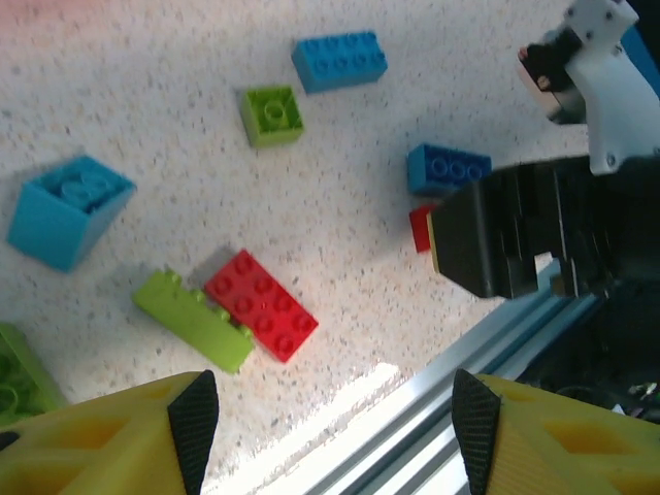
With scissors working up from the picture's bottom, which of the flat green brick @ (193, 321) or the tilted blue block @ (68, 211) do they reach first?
the flat green brick
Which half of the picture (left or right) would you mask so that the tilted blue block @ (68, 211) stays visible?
right
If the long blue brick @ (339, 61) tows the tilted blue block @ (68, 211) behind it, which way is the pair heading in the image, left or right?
right
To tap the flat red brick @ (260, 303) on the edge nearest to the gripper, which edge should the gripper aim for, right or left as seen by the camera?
right
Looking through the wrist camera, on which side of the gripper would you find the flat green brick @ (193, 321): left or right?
left
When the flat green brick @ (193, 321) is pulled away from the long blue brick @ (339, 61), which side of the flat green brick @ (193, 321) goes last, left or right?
right
